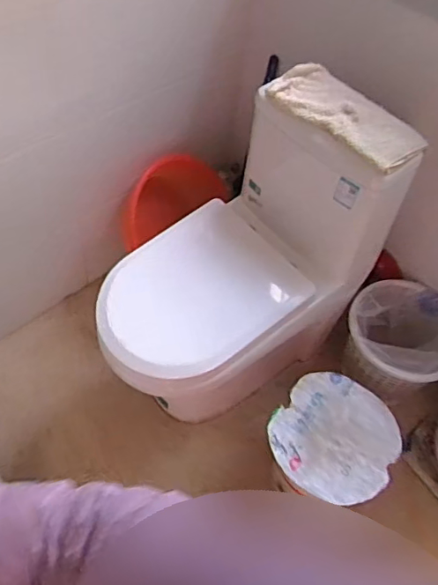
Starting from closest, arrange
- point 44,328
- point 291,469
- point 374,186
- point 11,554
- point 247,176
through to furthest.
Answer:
point 11,554 → point 374,186 → point 291,469 → point 247,176 → point 44,328

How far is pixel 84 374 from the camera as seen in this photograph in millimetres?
1447

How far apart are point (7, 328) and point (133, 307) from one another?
50.8cm

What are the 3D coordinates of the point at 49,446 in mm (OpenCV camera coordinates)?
(-434, 392, 1437)

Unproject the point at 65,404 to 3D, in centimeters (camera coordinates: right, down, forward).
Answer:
(-39.7, 28.8, 144.4)

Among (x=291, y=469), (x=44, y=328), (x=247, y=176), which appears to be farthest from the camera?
(x=44, y=328)

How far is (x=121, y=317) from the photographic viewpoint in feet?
4.127

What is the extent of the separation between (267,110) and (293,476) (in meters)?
0.771

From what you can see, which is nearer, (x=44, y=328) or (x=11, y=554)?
(x=11, y=554)

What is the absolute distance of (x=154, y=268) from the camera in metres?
1.263

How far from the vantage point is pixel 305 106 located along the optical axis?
3.499ft

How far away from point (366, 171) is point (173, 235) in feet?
1.481

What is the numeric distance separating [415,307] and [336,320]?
0.216m

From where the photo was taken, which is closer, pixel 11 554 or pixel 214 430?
pixel 11 554

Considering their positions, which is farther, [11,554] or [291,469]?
[291,469]

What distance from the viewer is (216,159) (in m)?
1.704

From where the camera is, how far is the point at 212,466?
1.428 m

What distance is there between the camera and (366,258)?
1.250 m

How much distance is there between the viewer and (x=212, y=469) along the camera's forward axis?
1.425 metres

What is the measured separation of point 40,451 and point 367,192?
1.024 meters

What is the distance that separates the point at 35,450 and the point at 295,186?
931 millimetres

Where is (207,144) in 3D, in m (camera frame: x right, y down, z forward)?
(-0.035, -0.459, 1.686)

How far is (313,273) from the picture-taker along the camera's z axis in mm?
1354
